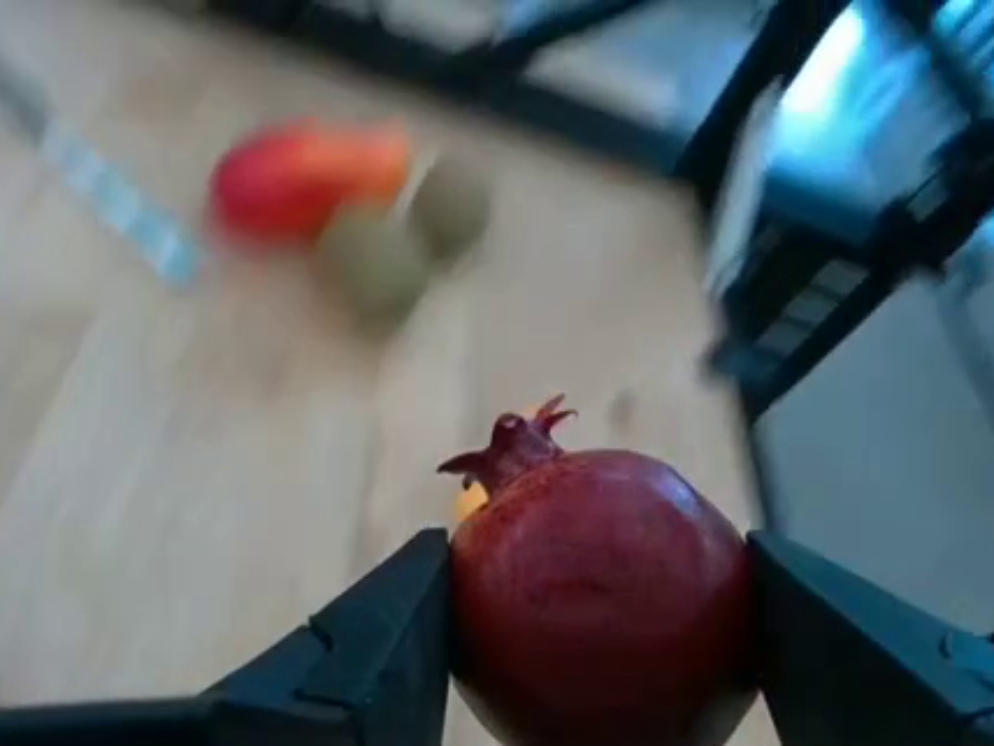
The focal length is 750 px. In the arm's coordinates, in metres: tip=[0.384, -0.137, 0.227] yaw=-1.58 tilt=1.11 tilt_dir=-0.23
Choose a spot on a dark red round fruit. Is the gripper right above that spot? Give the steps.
Dark red round fruit: at (602, 579)
Going straight down, the gripper lands at: (602, 556)
Offset right in the image ≈ -0.008 m
Offset up in the image ≈ -0.012 m
Image right, in the arm's axes = (cos(yaw), sin(yaw)) = (cos(-1.58), sin(-1.58)) = (-0.009, -1.000)
Image up, in the arm's axes = (-sin(yaw), cos(yaw)) = (1.000, -0.009)
Move = offset right × image right + offset up × image up = -0.008 × (-0.009, -1.000) + (-0.012) × (1.000, -0.009) = (-0.012, 0.008) m
New position = tip + move = (0.384, -0.137) + (-0.012, 0.008) = (0.372, -0.129) m
Distance to move = √((-0.012)² + 0.008²) = 0.014 m
Lined up (within 0.02 m)? 0.014 < 0.02, so yes
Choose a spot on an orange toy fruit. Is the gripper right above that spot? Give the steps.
Orange toy fruit: at (307, 166)
Going straight down, the gripper lands at: (602, 556)
Offset right in the image ≈ -0.074 m
Offset up in the image ≈ 0.319 m
Image right, in the arm's axes = (cos(yaw), sin(yaw)) = (cos(-1.58), sin(-1.58)) = (-0.009, -1.000)
Image up, in the arm's axes = (-sin(yaw), cos(yaw)) = (1.000, -0.009)
Move = offset right × image right + offset up × image up = -0.074 × (-0.009, -1.000) + 0.319 × (1.000, -0.009) = (0.320, 0.071) m
New position = tip + move = (0.384, -0.137) + (0.320, 0.071) = (0.704, -0.066) m
Distance to move = √(0.320² + 0.071²) = 0.328 m
Lined up (within 0.02 m)? 0.328 ≥ 0.02, so no
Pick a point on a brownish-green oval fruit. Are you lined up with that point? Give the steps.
Brownish-green oval fruit: at (451, 198)
Going straight down, the gripper lands at: (602, 556)
Offset right in the image ≈ 0.009 m, after correcting for the viewing angle (in raw pixels, the point is left of the landing spot)
Offset up in the image ≈ 0.348 m
Image right, in the arm's axes = (cos(yaw), sin(yaw)) = (cos(-1.58), sin(-1.58)) = (-0.009, -1.000)
Image up, in the arm's axes = (-sin(yaw), cos(yaw)) = (1.000, -0.009)
Move = offset right × image right + offset up × image up = 0.009 × (-0.009, -1.000) + 0.348 × (1.000, -0.009) = (0.348, -0.012) m
New position = tip + move = (0.384, -0.137) + (0.348, -0.012) = (0.732, -0.149) m
Distance to move = √(0.348² + (-0.012)²) = 0.348 m
Lined up (within 0.02 m)? 0.348 ≥ 0.02, so no
